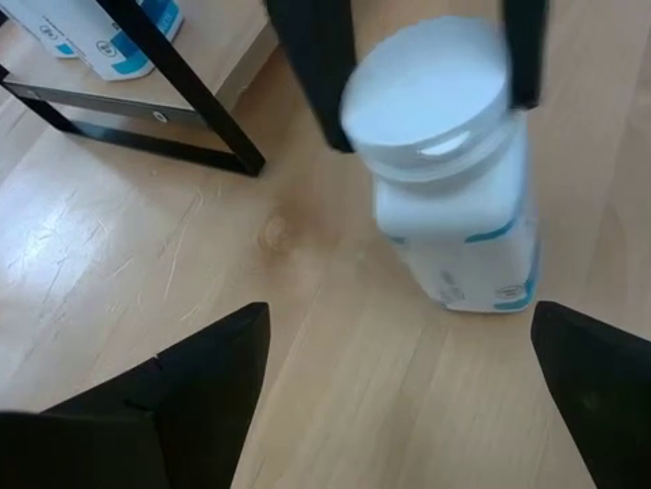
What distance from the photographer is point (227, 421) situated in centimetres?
8.4

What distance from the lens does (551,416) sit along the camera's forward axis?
0.127 meters

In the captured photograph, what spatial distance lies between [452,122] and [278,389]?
120 mm

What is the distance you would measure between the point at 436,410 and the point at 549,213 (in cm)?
8.3

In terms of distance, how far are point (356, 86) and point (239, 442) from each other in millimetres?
84

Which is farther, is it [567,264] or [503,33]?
[567,264]

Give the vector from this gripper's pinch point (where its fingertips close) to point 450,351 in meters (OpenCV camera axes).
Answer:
(0.025, 0.017, 0.040)

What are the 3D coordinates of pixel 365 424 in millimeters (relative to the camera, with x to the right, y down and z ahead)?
(14, 61, 148)

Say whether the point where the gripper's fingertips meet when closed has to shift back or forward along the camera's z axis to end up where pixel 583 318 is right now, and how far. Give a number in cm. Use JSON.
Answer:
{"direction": "back", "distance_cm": 2.1}

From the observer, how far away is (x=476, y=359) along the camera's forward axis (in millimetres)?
144

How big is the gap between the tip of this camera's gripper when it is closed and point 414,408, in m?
0.051

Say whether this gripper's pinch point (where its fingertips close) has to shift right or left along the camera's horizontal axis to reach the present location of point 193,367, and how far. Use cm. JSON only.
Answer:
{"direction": "left", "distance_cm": 4.0}

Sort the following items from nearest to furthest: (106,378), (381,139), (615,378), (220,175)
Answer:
(615,378)
(381,139)
(106,378)
(220,175)

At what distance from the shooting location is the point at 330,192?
205 mm

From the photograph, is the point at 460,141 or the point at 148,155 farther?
the point at 148,155

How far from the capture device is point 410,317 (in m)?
0.160

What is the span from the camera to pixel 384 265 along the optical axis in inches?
6.89

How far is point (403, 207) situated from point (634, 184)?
104 mm

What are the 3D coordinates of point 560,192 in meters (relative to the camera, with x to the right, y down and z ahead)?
(0.089, -0.020, 0.160)

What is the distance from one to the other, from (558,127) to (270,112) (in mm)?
151

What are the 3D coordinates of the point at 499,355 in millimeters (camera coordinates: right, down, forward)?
(58, 37, 141)

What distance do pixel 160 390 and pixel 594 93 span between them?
0.194 meters

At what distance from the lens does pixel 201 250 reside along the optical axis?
22.0 cm

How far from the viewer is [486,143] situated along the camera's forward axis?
0.091 metres

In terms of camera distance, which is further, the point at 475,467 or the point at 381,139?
the point at 475,467

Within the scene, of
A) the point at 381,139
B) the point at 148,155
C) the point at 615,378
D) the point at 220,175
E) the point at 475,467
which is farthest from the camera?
the point at 148,155

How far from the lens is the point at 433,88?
9.5 cm
